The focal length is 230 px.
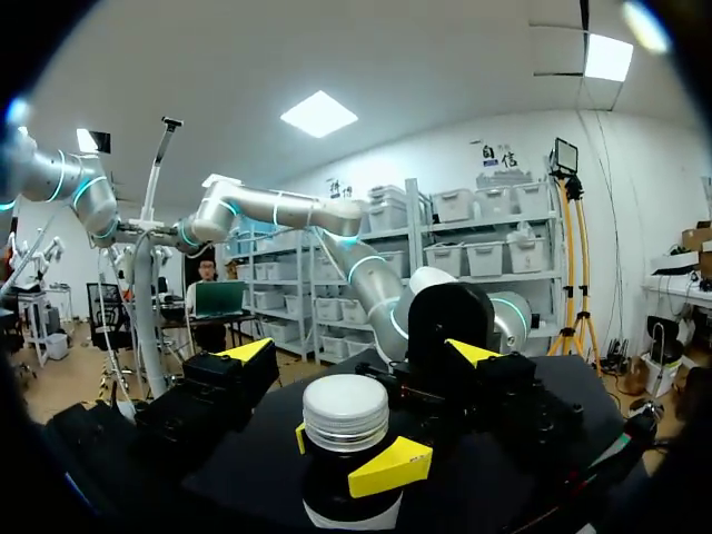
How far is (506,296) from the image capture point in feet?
0.930

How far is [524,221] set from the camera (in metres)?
1.272

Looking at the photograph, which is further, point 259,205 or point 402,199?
point 402,199

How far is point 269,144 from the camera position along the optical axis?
2.588m

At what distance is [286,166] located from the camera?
321.3 cm

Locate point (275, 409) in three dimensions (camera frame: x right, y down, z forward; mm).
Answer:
(-162, 278, 359)

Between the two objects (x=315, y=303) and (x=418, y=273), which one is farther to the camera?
(x=315, y=303)

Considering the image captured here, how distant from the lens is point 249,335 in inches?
132.39

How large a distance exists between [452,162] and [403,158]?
590mm

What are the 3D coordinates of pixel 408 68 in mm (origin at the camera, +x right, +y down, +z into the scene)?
(394, -1609, 1423)

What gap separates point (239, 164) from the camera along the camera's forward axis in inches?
117.37

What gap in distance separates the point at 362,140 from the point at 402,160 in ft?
1.907

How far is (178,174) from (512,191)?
459.2 cm

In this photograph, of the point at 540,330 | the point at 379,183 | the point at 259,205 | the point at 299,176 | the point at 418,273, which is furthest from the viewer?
the point at 299,176

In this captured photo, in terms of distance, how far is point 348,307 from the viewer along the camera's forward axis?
2.101 m

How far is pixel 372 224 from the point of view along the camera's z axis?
204.8 centimetres

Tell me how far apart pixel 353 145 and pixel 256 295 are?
2.448m

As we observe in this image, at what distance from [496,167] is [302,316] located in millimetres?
2550

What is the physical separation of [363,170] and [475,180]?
1406mm

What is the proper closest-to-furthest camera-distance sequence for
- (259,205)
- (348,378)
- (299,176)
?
(348,378), (259,205), (299,176)

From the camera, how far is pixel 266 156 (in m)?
2.871

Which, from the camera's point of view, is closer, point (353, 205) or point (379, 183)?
point (353, 205)

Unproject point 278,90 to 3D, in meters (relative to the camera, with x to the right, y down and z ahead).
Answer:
(-0.771, -1.603, 1.658)
